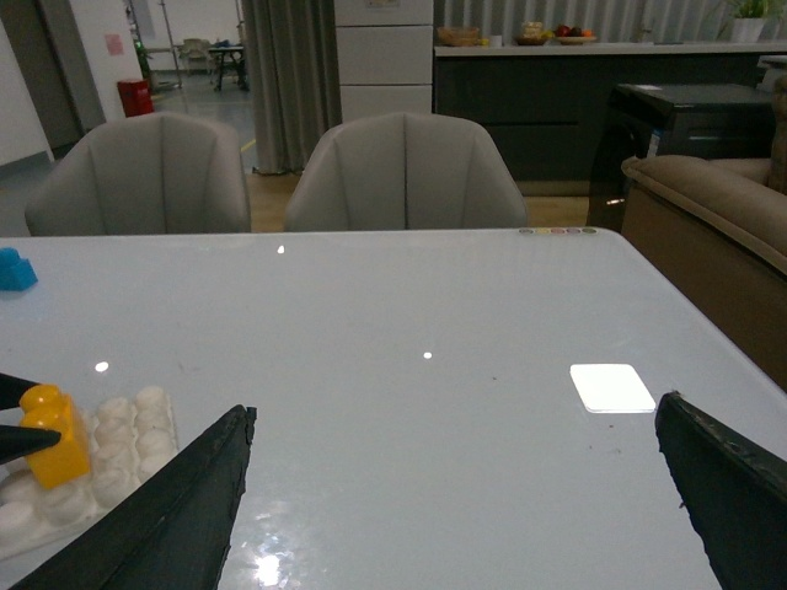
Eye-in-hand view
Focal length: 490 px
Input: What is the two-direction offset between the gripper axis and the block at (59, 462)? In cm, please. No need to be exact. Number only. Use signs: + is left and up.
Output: (26, -22)
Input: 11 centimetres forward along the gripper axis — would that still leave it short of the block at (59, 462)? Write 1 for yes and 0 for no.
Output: 1
